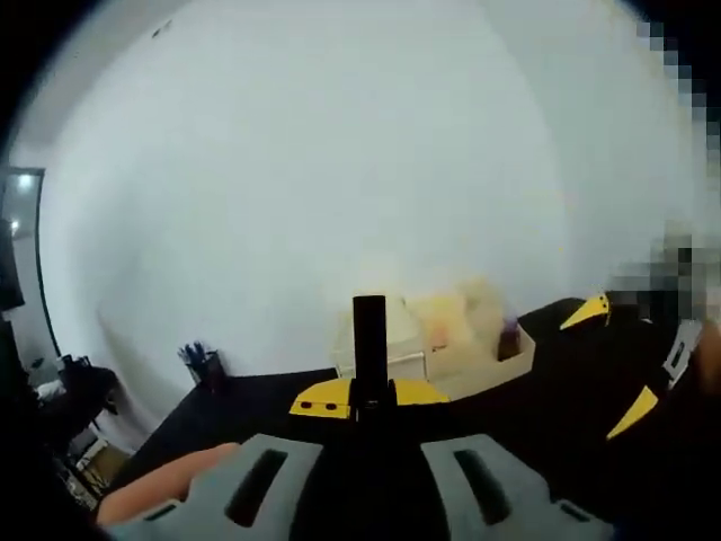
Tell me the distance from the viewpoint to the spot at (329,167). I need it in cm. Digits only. 47.7
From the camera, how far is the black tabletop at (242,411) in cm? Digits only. 39.1
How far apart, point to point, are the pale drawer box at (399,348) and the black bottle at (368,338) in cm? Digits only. 24.3
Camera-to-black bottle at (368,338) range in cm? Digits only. 10.0
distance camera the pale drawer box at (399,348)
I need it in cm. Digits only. 32.5
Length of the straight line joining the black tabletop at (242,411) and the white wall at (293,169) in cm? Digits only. 53.5
